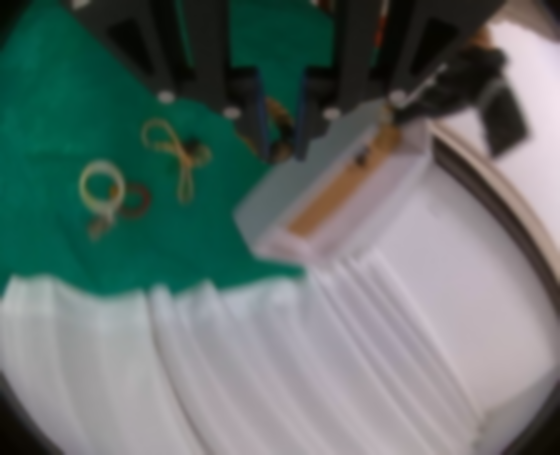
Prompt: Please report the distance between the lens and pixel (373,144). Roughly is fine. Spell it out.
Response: fifty-one centimetres

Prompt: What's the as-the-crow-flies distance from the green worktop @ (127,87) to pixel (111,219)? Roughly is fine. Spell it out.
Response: twenty-one centimetres

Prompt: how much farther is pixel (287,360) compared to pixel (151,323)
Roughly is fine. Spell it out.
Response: fourteen centimetres

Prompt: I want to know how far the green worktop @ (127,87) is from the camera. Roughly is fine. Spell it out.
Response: seventeen centimetres

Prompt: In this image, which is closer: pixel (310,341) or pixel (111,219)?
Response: pixel (111,219)

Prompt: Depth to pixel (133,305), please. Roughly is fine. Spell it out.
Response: thirty-nine centimetres

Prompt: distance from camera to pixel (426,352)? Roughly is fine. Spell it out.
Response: seventy-one centimetres

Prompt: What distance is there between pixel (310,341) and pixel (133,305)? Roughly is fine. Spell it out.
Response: fifty-six centimetres

